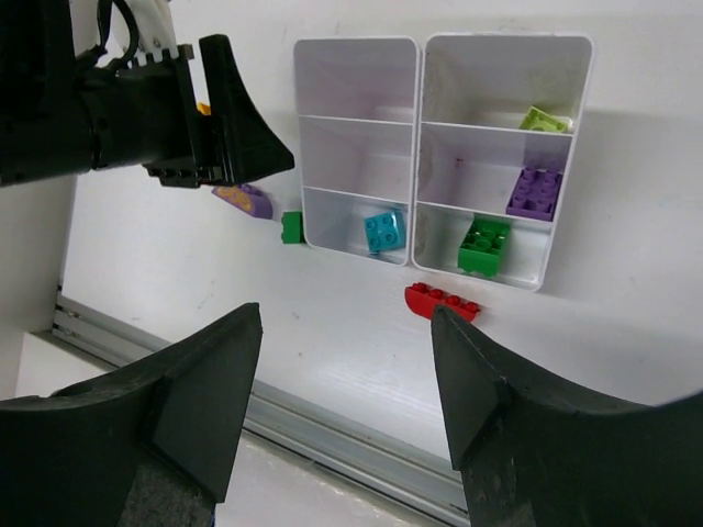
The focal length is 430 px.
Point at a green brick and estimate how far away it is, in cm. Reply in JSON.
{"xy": [291, 220], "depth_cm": 42.1}
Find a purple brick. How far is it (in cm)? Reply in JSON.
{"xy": [535, 194], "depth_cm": 32.3}
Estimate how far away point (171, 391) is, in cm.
8.1
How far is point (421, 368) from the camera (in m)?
0.398
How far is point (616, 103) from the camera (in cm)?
33.5
